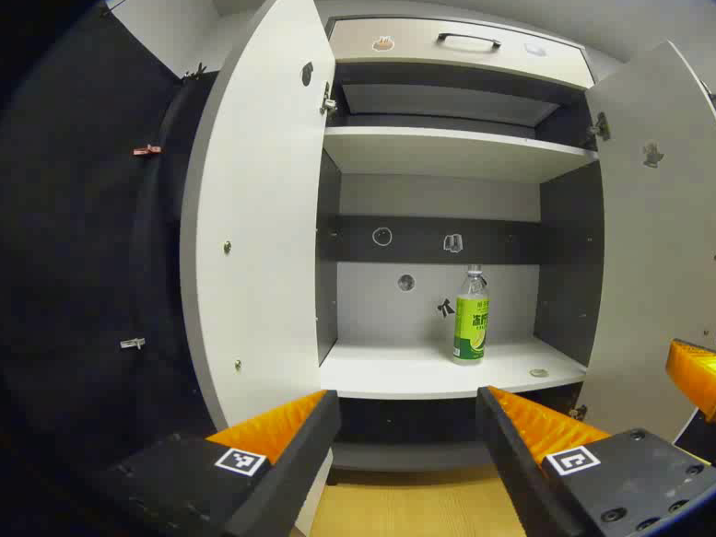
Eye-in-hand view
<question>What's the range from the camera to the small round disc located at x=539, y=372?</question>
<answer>41.2cm</answer>
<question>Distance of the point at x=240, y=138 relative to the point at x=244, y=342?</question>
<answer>17.5cm</answer>
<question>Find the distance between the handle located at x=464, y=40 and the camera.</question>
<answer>34.2cm</answer>
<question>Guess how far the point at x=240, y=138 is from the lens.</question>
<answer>18.8cm</answer>
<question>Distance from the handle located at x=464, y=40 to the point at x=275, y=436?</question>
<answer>62.3cm</answer>
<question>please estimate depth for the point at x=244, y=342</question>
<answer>21.7cm</answer>
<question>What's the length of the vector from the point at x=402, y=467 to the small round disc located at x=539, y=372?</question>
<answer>31.3cm</answer>
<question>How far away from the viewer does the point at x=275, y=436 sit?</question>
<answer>10.3cm</answer>
